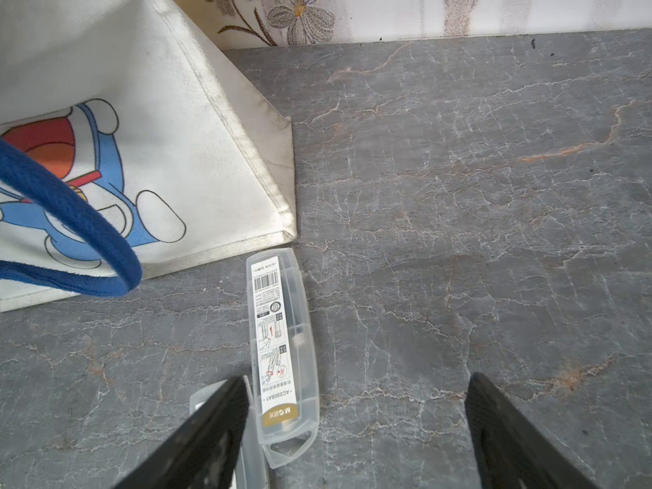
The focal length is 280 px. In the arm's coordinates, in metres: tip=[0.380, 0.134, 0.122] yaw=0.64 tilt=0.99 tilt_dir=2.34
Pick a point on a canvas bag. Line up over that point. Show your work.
Canvas bag: pixel (113, 97)
Where the gripper would land: (383, 400)
Offset right in the image ≈ -0.138 m
Offset up in the image ≈ 0.141 m
Image right, in the arm's axes = (cos(yaw), sin(yaw)) = (cos(0.64), sin(0.64)) = (0.802, 0.597)
Image up, in the arm's axes = (-sin(yaw), cos(yaw)) = (-0.597, 0.802)
Move = offset right · image right + offset up · image up = -0.138 · (0.802, 0.597) + 0.141 · (-0.597, 0.802) = (-0.195, 0.031) m
Goal = tip + move = (0.380, 0.134) + (-0.195, 0.031) = (0.185, 0.165) m
Length of the move = √((-0.195)² + 0.031²) = 0.197 m
Lined up before moving (within 0.02 m)? 0.197 ≥ 0.02, so no
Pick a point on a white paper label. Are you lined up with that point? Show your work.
White paper label: pixel (276, 374)
Where the gripper would land: (383, 400)
Offset right in the image ≈ -0.073 m
Offset up in the image ≈ 0.014 m
Image right, in the arm's axes = (cos(yaw), sin(yaw)) = (cos(0.64), sin(0.64)) = (0.802, 0.597)
Image up, in the arm's axes = (-sin(yaw), cos(yaw)) = (-0.597, 0.802)
Move = offset right · image right + offset up · image up = -0.073 · (0.802, 0.597) + 0.014 · (-0.597, 0.802) = (-0.067, -0.032) m
Goal = tip + move = (0.380, 0.134) + (-0.067, -0.032) = (0.313, 0.102) m
Length of the move = √((-0.067)² + (-0.032)²) = 0.074 m
Lined up (within 0.02 m)? 0.074 ≥ 0.02, so no
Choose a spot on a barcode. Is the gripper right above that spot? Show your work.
Barcode: pixel (265, 280)
Where the gripper would land: (383, 400)
Offset right in the image ≈ -0.090 m
Offset up in the image ≈ 0.078 m
Image right, in the arm's axes = (cos(yaw), sin(yaw)) = (cos(0.64), sin(0.64)) = (0.802, 0.597)
Image up, in the arm's axes = (-sin(yaw), cos(yaw)) = (-0.597, 0.802)
Move = offset right · image right + offset up · image up = -0.090 · (0.802, 0.597) + 0.078 · (-0.597, 0.802) = (-0.119, 0.009) m
Goal = tip + move = (0.380, 0.134) + (-0.119, 0.009) = (0.261, 0.143) m
Length of the move = √((-0.119)² + 0.009²) = 0.119 m
Lined up (within 0.02 m)? 0.119 ≥ 0.02, so no
